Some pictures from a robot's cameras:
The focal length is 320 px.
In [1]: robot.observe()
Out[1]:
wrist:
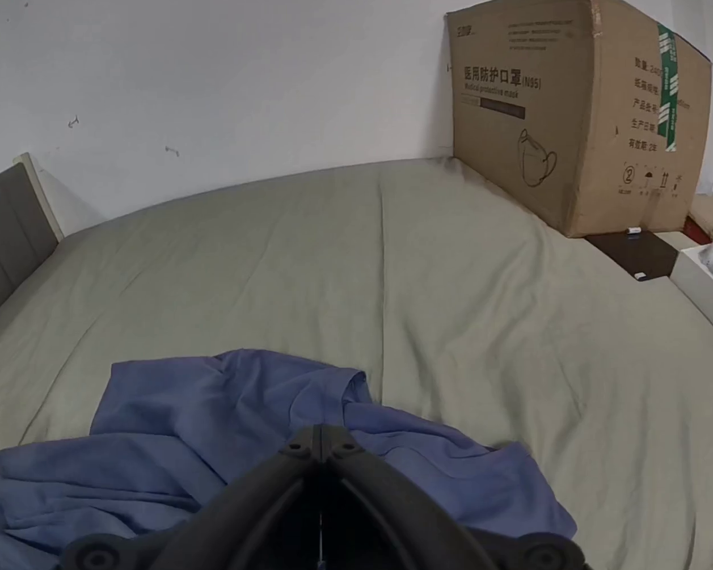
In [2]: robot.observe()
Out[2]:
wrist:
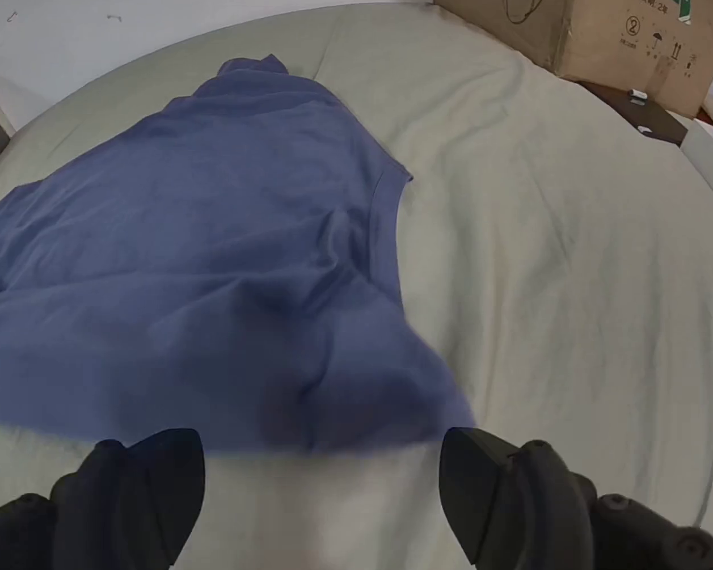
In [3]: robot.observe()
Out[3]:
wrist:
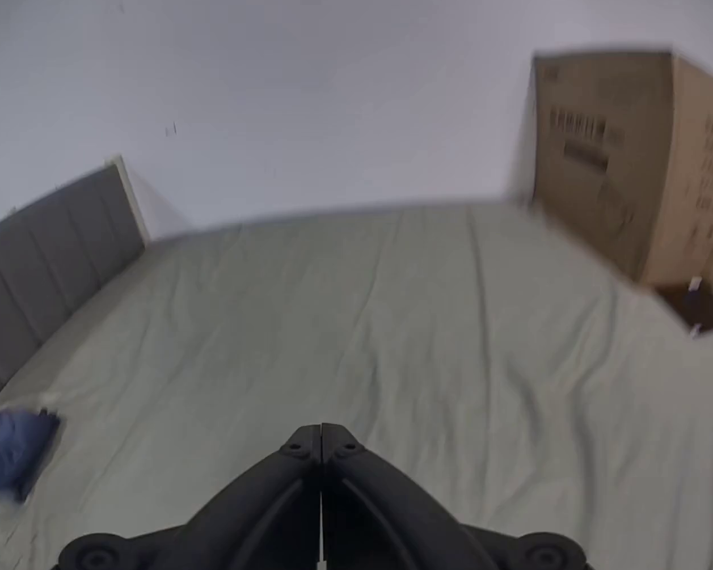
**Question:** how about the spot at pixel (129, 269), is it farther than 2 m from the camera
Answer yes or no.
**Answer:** no

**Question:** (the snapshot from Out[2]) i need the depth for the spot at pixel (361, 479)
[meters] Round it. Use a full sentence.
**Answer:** From where the picture was taken, the spot at pixel (361, 479) is about 0.13 m away.

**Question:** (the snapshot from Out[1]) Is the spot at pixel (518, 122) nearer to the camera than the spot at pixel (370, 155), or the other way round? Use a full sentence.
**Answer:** Comparing the spot at pixel (370, 155) with the spot at pixel (518, 122), the nearer to the camera is the spot at pixel (518, 122).

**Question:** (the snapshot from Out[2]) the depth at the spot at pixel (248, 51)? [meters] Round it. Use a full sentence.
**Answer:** From where the picture was taken, the spot at pixel (248, 51) is about 0.46 m away.

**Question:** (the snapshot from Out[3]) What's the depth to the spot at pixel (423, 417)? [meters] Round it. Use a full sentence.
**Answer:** The estimated depth of the spot at pixel (423, 417) from the camera is 0.38 m.

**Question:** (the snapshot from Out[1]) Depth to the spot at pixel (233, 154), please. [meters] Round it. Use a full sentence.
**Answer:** The spot at pixel (233, 154) sits 0.92 m from the camera.

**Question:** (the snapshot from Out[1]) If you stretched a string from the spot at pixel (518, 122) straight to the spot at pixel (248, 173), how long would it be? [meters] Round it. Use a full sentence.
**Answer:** A straight line from the spot at pixel (518, 122) to the spot at pixel (248, 173) would be 0.79 m long.

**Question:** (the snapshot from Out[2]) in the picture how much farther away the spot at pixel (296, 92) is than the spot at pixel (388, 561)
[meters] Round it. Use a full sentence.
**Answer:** From the viewpoint, the spot at pixel (296, 92) is farther than the spot at pixel (388, 561) by approximately 0.20 m.

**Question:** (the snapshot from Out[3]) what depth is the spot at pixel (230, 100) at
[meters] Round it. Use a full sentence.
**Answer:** Relative to the camera, the spot at pixel (230, 100) sits at a depth of 0.89 m.

